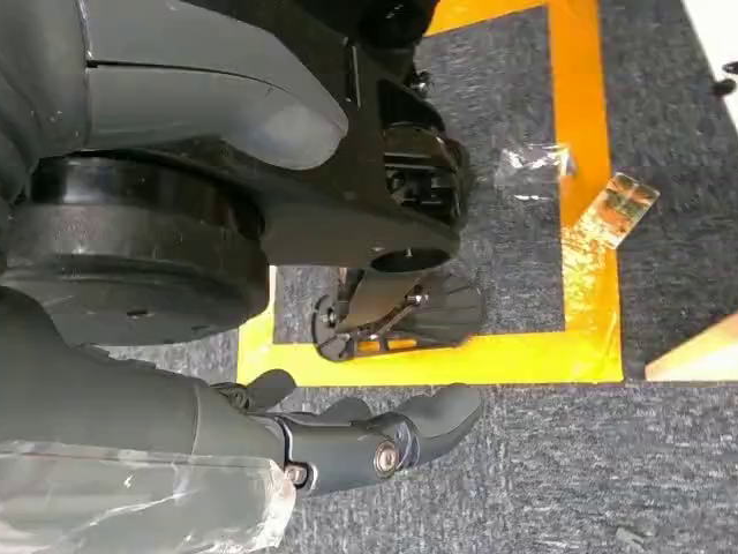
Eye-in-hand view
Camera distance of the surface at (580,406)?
Somewhere near 58.8 cm.

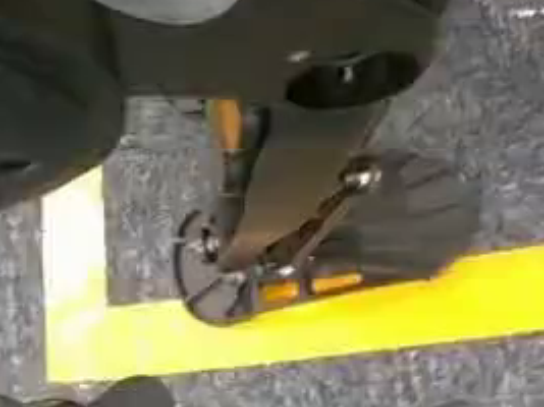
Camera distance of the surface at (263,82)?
Somewhere near 29.0 cm.

